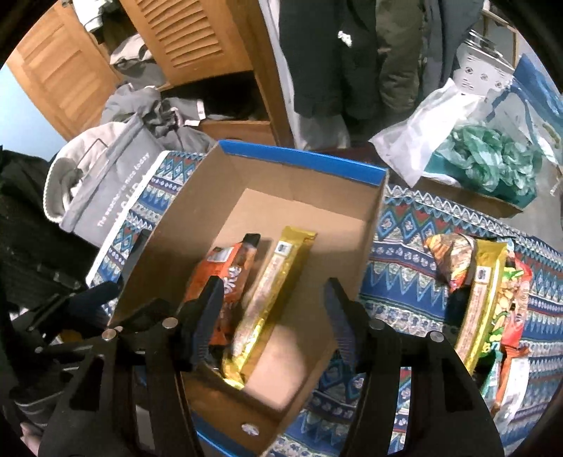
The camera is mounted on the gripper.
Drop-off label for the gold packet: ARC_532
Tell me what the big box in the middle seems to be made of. It seems to be made of cardboard.
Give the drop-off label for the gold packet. The drop-off label for the gold packet is ARC_532.
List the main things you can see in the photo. There is a cardboard box, several snack packets, a patterned blue cloth, a grey basket, hanging clothes, plastic bags, a wooden louvred cabinet and black gripper parts.
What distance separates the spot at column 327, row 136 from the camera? 66.0 cm
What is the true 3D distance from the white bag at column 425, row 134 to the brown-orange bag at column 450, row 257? 25.5 cm
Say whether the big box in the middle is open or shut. The box is open at the top.
